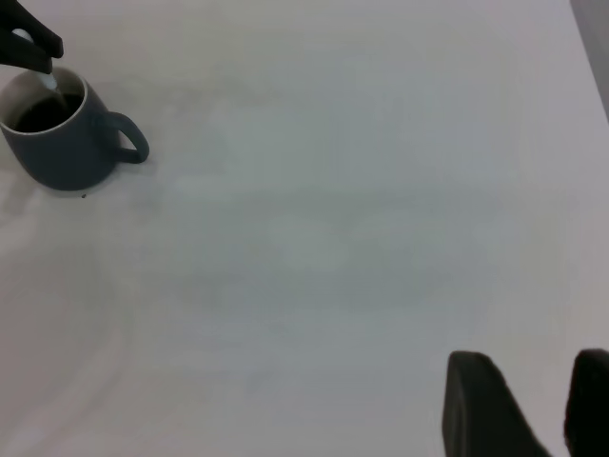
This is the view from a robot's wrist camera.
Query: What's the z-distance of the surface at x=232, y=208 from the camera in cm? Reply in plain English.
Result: I'd say 55.1 cm.
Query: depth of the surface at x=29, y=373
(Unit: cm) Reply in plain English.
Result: Depth: 47.4 cm.
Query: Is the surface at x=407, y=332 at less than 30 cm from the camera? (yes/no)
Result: No
